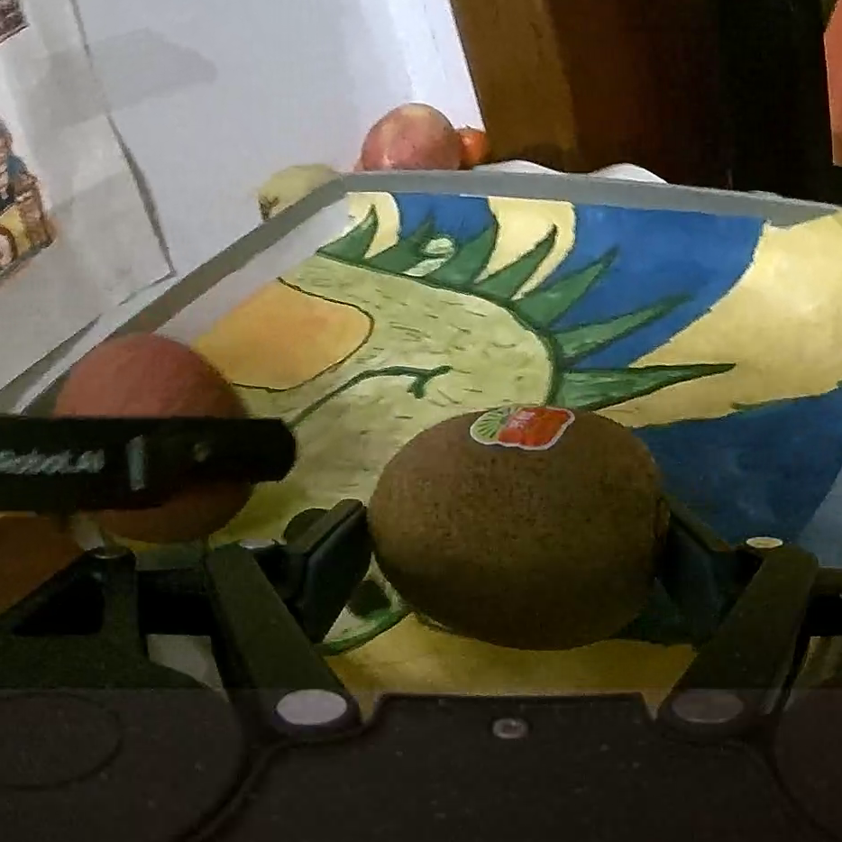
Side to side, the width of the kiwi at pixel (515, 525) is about 5.4 cm.
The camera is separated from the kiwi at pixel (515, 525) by 11.0 cm.
